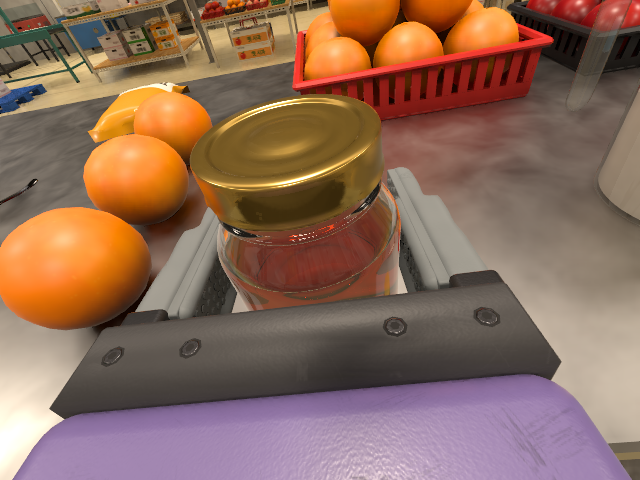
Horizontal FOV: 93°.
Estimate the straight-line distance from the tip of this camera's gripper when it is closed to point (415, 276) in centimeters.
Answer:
6.6

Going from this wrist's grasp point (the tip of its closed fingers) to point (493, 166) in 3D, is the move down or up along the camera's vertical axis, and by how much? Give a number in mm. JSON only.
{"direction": "up", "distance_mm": 47}

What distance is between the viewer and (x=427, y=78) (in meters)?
0.325

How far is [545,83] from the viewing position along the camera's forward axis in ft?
1.170

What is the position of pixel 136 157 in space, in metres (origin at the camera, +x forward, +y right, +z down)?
(0.234, -0.142, -0.064)

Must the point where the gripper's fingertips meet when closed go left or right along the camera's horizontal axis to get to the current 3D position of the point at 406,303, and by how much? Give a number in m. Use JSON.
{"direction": "right", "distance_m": 0.022}

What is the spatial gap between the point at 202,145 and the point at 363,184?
0.050 m

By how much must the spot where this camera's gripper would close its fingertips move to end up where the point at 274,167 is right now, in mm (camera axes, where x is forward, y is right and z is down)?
(-75, -8, -2)

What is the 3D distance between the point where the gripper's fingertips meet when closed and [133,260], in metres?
0.123

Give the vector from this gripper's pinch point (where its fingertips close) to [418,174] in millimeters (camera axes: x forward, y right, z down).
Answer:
(118, 92, -42)

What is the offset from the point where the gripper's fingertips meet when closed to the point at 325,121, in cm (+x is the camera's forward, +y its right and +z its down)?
(-5.9, 0.5, -2.0)

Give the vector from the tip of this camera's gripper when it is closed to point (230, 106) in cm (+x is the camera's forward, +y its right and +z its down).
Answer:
(31.7, -13.6, -19.0)

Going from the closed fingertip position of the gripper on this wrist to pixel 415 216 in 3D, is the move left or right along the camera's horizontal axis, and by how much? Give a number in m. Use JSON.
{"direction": "right", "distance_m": 0.037}

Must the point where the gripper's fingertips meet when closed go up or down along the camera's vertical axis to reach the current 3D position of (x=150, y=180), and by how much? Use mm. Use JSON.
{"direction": "up", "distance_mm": 30}

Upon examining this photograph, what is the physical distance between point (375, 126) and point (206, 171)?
0.154 ft

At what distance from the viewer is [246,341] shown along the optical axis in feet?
0.208

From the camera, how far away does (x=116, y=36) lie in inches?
179.64

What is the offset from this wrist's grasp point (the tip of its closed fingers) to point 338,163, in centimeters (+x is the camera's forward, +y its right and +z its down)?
(-8.0, 0.8, -0.1)

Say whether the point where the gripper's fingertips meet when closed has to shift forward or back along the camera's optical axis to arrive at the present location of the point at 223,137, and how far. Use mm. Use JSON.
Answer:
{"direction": "back", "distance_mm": 56}

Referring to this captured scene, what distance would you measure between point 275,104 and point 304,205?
5.3cm
